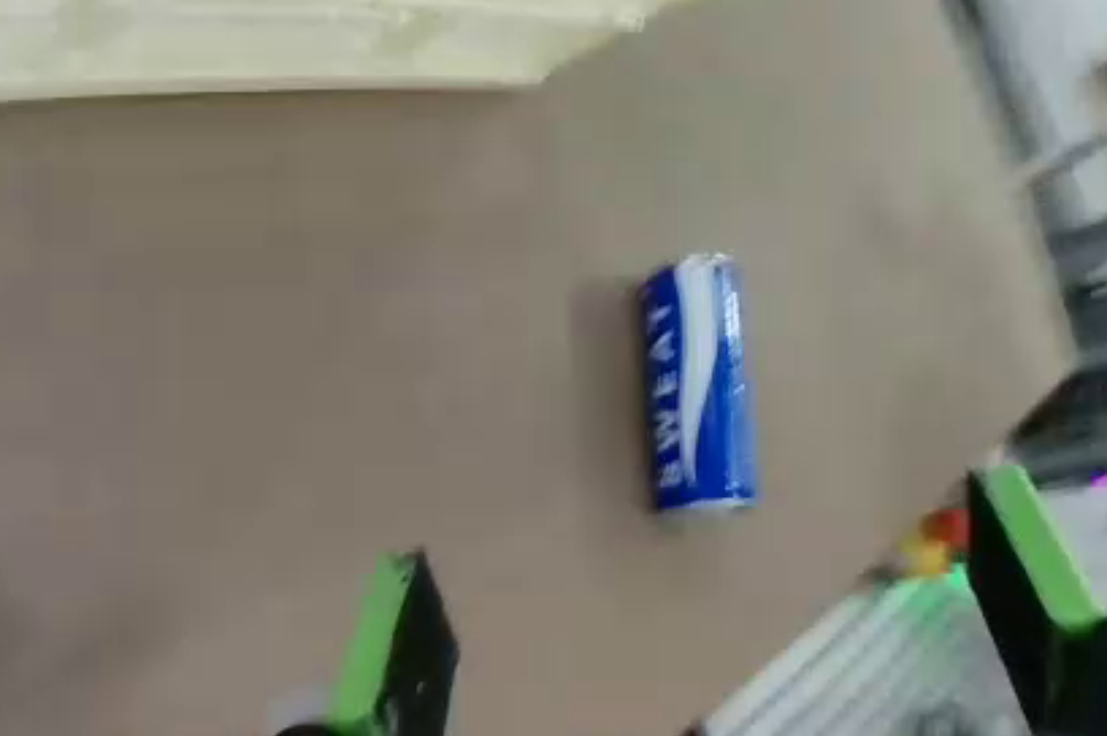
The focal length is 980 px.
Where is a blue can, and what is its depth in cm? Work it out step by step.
Pixel: (691, 301)
Edges: (691, 255), (705, 506)
Span in pixels = sqrt((705 - 691)^2 + (506 - 255)^2) = 251 px
Actual span: about 12.8 cm
Distance from the camera = focal length * actual span / span in pixels = 980 * 12.8 / 251 = 50.0 cm
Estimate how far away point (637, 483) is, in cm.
48.9
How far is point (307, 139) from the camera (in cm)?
39.0
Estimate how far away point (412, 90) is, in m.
0.443
